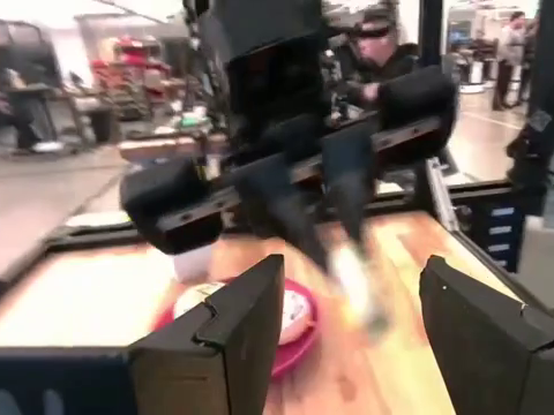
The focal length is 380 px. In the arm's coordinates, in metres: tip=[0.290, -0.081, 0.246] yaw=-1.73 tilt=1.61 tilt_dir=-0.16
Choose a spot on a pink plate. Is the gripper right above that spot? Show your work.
Pink plate: at (290, 352)
Spot straight below the gripper: below the image
Error right in the image ≈ -0.059 m
Error up in the image ≈ 0.244 m
Image right, in the arm's axes = (cos(yaw), sin(yaw)) = (cos(-1.73), sin(-1.73)) = (-0.159, -0.987)
Image up, in the arm's axes = (-sin(yaw), cos(yaw)) = (0.987, -0.159)
Move = error right · image right + error up · image up = -0.059 · (-0.159, -0.987) + 0.244 · (0.987, -0.159) = (0.250, 0.019) m
New position = tip + move = (0.290, -0.081) + (0.250, 0.019) = (0.540, -0.062) m
Distance to move = √(0.250² + 0.019²) = 0.251 m
Lined up (within 0.02 m)? 0.251 ≥ 0.02, so no
